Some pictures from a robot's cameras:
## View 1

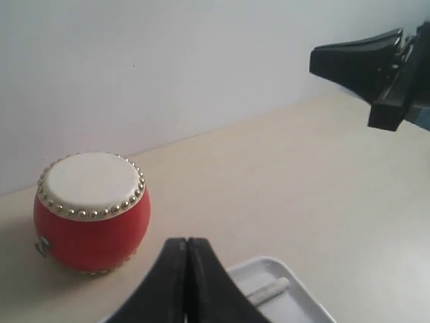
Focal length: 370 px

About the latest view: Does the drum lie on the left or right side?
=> left
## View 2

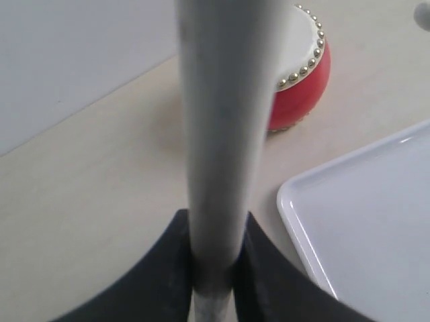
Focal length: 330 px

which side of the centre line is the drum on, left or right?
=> right
